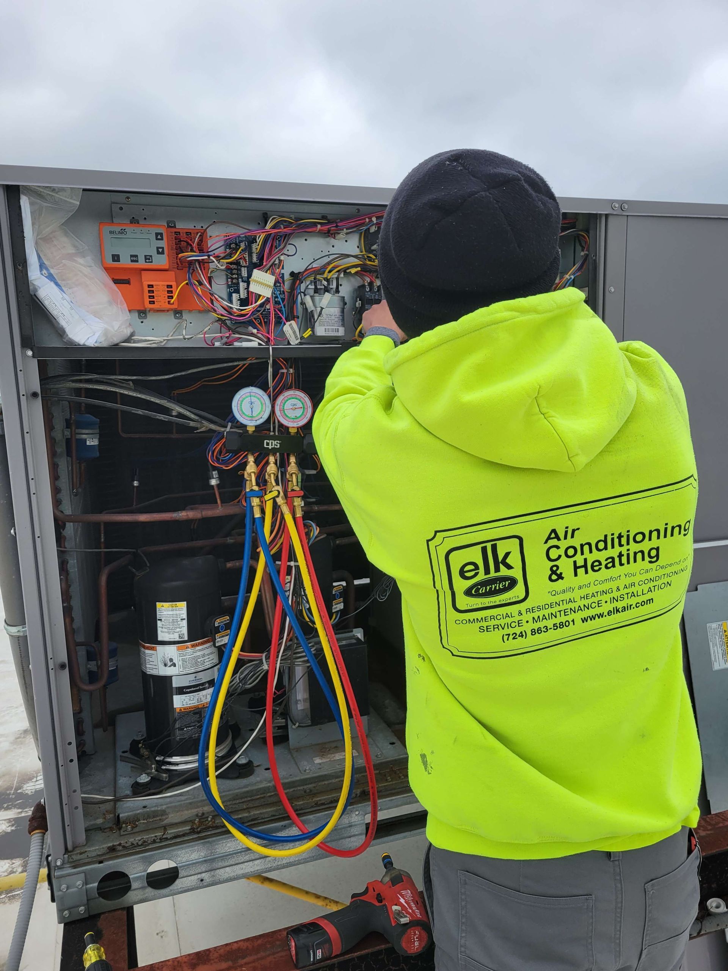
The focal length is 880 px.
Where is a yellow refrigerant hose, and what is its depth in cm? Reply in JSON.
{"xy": [333, 677], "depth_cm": 171.3}
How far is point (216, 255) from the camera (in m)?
1.72
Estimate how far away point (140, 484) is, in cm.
231.6
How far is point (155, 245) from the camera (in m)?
1.67
